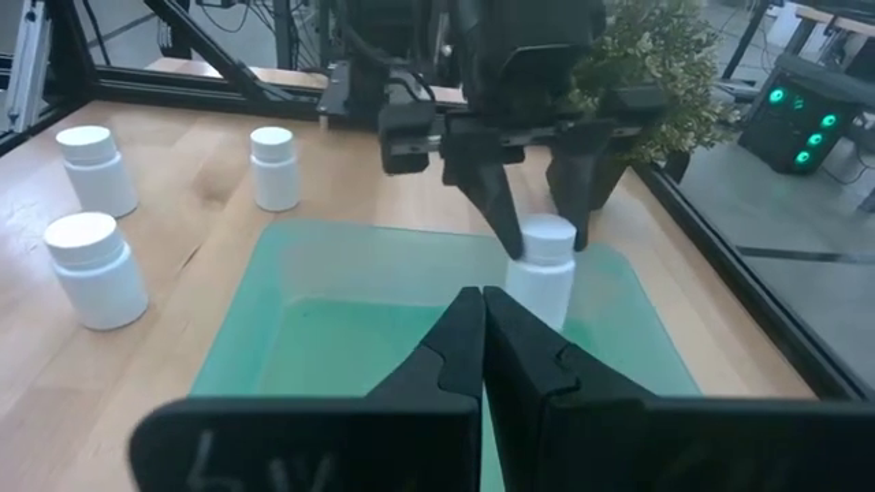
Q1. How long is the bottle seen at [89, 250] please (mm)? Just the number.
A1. 76

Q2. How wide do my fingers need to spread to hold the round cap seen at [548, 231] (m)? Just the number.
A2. 0.030

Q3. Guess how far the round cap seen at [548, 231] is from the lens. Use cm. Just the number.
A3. 25.8

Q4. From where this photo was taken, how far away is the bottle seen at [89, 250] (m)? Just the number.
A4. 0.261

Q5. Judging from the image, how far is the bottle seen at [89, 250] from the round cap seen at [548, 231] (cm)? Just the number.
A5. 26.9

